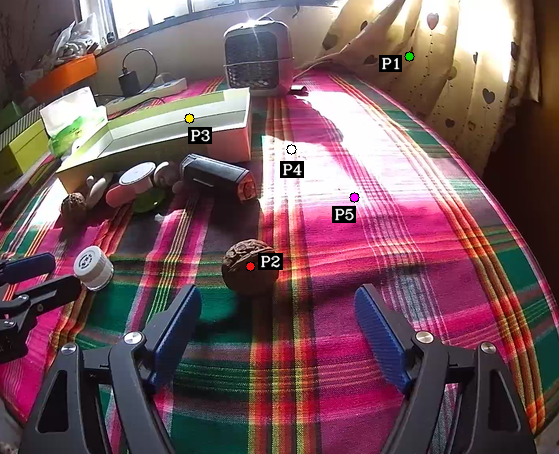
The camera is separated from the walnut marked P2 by 118 mm.
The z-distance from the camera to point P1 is 528 mm.
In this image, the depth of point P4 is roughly 235 mm.
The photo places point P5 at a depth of 179 mm.
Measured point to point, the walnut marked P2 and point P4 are 154 mm apart.
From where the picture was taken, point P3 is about 316 mm away.
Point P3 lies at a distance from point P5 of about 270 mm.
